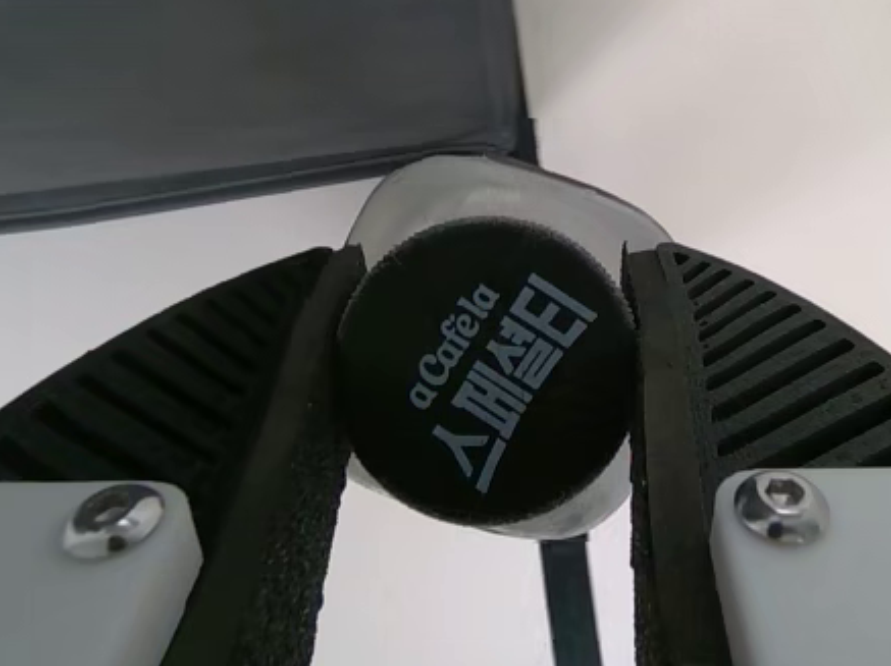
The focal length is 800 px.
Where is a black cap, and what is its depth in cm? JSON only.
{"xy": [486, 339], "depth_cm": 9.6}
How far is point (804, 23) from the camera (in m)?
0.375
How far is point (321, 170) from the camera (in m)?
0.331
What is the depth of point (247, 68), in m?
0.222
